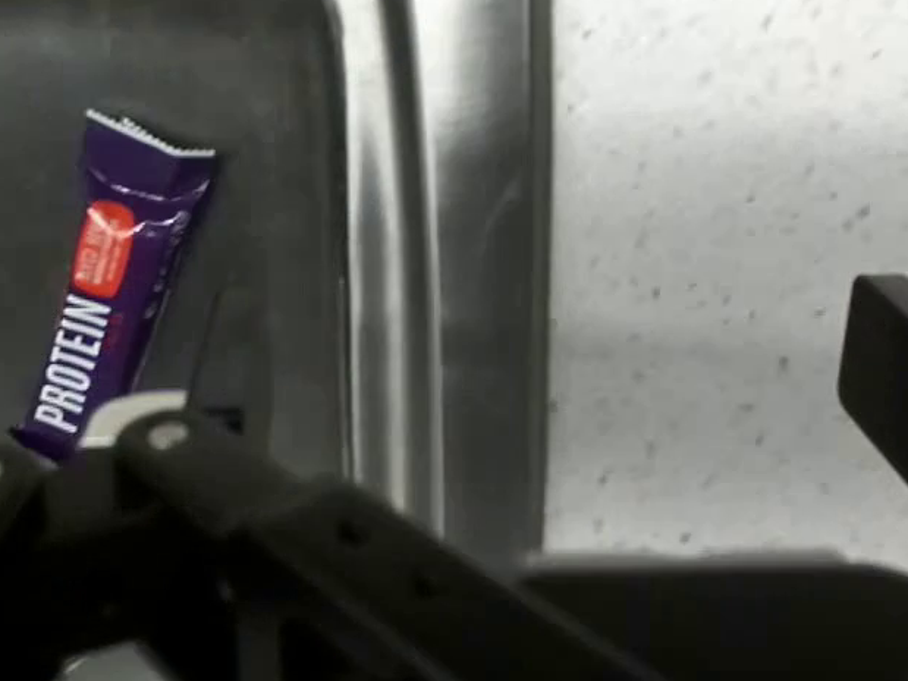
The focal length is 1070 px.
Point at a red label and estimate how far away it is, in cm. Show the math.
Pixel: (100, 261)
Edges: (91, 296), (114, 203)
Span in pixels = √((114 − 91)² + (296 − 203)²) = 96 px
True span ≈ 3.6 cm
Depth = focal length × true span / span in pixels = 1070 × 3.6 / 96 = 40.1 cm
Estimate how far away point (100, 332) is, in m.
0.409
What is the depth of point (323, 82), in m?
0.276
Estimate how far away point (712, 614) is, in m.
0.089
